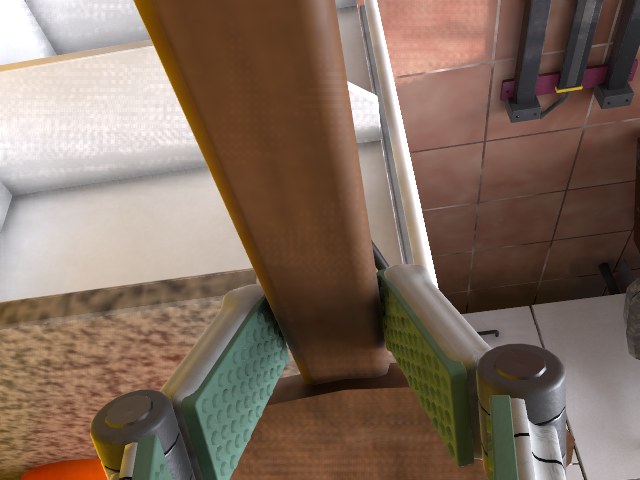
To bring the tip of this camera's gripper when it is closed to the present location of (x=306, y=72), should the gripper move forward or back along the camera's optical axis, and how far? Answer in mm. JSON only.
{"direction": "back", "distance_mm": 67}

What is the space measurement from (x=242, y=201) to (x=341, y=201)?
0.019 m

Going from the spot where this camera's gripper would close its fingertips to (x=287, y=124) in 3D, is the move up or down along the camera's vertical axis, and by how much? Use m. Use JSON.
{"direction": "up", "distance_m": 0.043}

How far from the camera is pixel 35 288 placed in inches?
30.96

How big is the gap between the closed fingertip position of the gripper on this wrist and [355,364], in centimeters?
2.0

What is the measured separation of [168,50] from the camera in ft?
0.282

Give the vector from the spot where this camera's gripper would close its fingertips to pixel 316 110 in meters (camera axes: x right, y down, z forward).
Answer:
(-0.003, -0.045, -0.061)

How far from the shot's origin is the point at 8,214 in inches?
34.46

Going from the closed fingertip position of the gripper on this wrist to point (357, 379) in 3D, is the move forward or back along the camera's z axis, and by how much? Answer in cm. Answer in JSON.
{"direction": "forward", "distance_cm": 2.2}

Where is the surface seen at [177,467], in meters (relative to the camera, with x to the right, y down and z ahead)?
(-0.028, 0.045, 0.118)

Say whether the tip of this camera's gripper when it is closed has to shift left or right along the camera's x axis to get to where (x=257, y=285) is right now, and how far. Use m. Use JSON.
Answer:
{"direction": "left", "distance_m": 0.020}

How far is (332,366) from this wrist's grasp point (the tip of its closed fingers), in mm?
19

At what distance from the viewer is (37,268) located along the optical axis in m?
0.806

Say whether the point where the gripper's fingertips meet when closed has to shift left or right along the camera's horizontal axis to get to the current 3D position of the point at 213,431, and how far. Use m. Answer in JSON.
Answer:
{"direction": "left", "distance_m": 0.025}

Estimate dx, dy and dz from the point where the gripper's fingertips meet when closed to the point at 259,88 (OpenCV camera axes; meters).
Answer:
(-0.012, -0.048, -0.065)

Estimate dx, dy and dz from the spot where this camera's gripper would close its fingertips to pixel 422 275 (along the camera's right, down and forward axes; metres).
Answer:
(0.023, -0.015, -0.006)

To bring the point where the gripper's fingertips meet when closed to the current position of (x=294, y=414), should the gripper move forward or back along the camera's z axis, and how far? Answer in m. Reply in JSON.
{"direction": "forward", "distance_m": 0.030}

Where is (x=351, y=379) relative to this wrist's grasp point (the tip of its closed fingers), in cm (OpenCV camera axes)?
(0.7, 1.7, 2.2)

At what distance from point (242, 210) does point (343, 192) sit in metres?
0.020

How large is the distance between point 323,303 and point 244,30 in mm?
76
